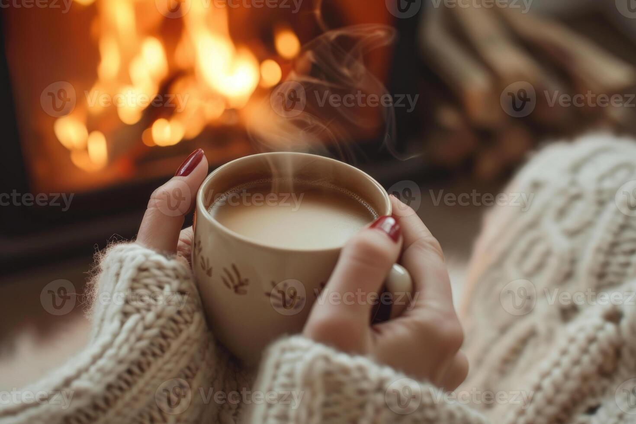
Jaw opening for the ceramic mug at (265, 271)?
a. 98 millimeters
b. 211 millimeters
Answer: a
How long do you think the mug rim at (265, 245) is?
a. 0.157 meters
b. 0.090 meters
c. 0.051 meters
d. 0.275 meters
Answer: b
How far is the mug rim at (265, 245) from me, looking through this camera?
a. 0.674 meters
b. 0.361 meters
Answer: b
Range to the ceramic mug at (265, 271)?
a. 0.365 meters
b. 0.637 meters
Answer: a
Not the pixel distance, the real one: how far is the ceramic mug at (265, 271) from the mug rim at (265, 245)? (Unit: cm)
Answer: 1.2 centimeters.
